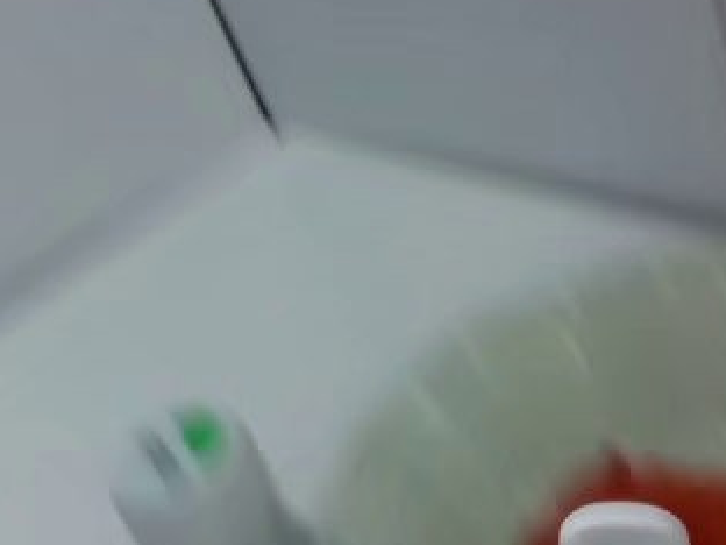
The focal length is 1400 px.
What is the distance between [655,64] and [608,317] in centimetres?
13.8

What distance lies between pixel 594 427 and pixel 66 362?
14.35 inches

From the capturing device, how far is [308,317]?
71.5cm

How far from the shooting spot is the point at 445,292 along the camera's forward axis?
68.7cm

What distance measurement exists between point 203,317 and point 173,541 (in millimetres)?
477

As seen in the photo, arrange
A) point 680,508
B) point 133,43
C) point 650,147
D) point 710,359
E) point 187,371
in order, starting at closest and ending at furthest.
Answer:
point 680,508, point 710,359, point 650,147, point 187,371, point 133,43

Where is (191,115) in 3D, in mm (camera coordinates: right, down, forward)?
(-109, -100, 892)

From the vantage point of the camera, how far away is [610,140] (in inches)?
25.87

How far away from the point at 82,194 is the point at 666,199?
38.2 centimetres

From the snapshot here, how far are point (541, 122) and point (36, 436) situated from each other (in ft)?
0.99

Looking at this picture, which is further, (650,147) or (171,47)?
(171,47)

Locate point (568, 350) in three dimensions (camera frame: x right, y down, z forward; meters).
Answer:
(0.074, 0.028, 0.516)

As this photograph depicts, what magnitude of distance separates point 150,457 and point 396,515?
0.20m

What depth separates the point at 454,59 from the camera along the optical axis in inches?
28.20

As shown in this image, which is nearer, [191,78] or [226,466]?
[226,466]

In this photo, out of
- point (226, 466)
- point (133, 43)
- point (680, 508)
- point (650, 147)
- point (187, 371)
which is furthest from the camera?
point (133, 43)

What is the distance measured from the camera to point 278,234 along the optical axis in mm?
812

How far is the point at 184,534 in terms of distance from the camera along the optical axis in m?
0.28

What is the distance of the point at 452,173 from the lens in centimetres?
78.3

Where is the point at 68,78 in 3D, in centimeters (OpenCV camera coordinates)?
(-17.9, -11.8, 84.7)

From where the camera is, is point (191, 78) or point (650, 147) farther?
point (191, 78)

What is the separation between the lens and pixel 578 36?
2.070 feet

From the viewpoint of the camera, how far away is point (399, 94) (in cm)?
77.6
